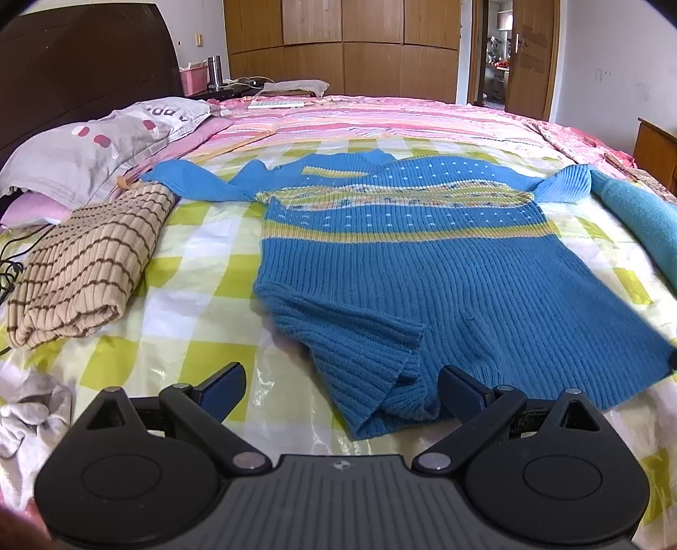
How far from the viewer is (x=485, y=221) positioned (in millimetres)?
330

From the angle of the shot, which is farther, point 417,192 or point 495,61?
point 495,61

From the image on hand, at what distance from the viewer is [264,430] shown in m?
0.178

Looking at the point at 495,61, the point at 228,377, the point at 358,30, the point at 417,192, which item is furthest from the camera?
the point at 495,61

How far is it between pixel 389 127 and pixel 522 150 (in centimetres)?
34.0

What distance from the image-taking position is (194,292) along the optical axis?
26.5 centimetres

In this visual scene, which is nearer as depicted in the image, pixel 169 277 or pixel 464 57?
pixel 169 277

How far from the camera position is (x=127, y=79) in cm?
76.5

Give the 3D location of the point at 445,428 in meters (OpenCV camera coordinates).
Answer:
(0.065, 0.084, 0.176)

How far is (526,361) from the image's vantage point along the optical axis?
0.195m

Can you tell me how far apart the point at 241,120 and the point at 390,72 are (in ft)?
5.285

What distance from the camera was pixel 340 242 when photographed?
12.05 inches

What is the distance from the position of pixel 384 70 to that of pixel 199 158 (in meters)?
1.921

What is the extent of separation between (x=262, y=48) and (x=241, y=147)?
1.862m

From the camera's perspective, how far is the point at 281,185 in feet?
1.262

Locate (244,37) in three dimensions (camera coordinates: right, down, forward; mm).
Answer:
(-712, -1884, 1685)

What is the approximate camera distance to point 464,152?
1.734 ft

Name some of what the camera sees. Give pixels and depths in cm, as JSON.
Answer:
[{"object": "blue sweater", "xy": [403, 270], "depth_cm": 26.9}, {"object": "checked sheet", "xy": [203, 270], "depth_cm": 28.7}]
